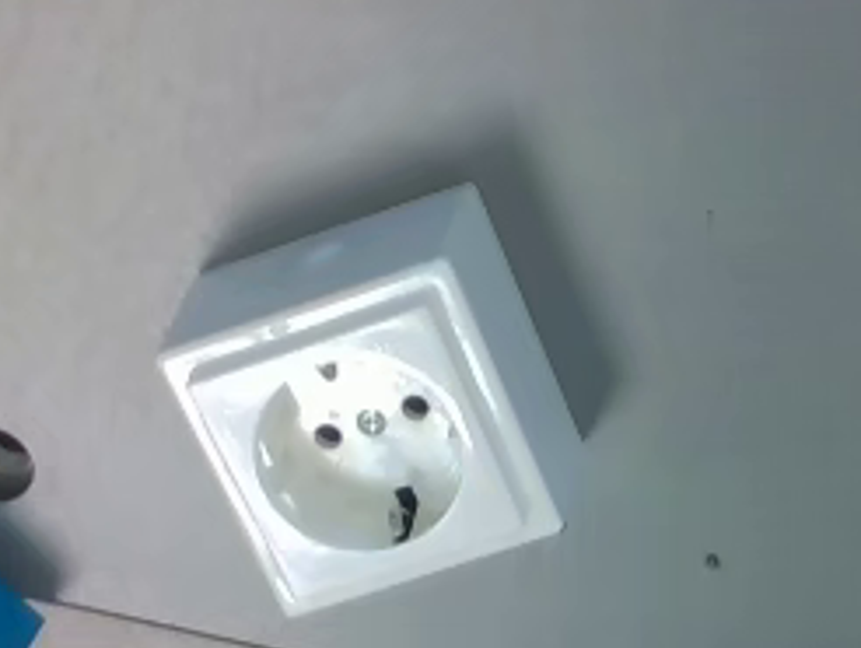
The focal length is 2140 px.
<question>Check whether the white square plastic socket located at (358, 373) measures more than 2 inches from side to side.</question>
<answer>Yes</answer>
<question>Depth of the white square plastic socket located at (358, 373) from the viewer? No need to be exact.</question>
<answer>16 inches</answer>
